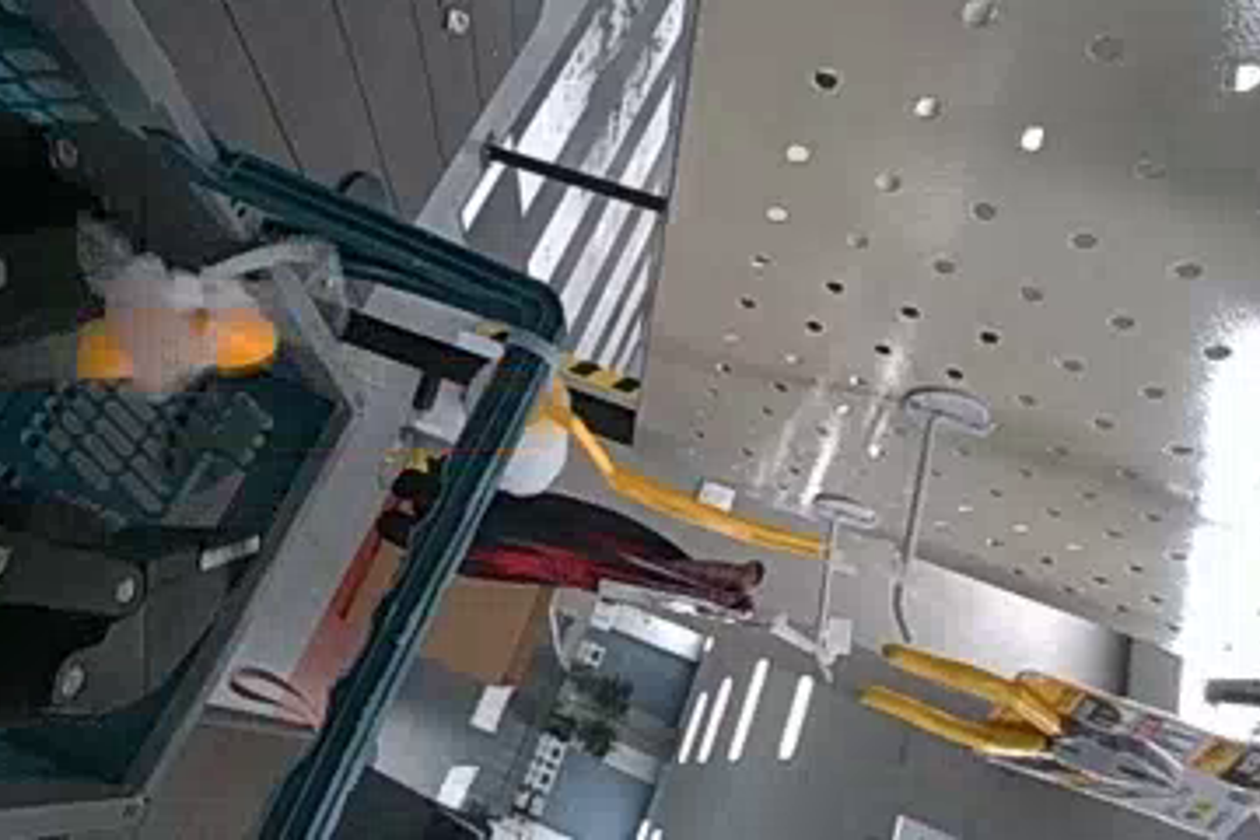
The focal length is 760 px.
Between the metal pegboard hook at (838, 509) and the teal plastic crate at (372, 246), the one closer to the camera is the teal plastic crate.
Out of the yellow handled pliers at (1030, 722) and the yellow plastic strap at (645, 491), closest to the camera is the yellow plastic strap.
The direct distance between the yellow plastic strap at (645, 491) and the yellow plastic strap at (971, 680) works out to 23.2 cm.
